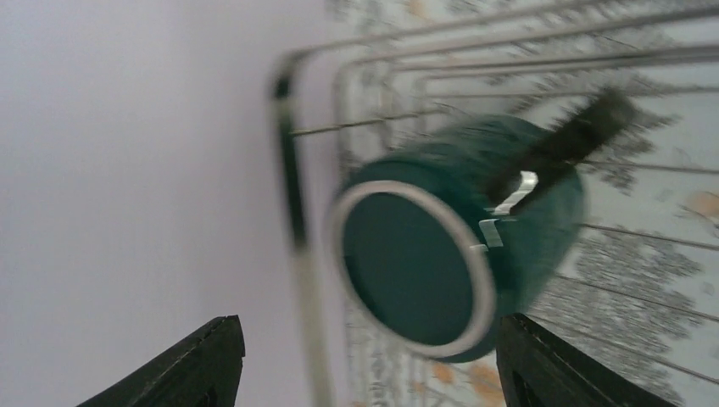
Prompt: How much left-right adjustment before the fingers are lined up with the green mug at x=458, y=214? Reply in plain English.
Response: 27 mm to the right, more or less.

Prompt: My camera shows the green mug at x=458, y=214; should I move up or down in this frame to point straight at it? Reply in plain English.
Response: The answer is up.

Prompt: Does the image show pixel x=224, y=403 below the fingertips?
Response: Yes.

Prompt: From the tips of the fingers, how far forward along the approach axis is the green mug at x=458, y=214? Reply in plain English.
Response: About 28 mm.

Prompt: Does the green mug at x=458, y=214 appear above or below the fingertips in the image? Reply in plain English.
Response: In the image, the green mug at x=458, y=214 is above the fingertips.

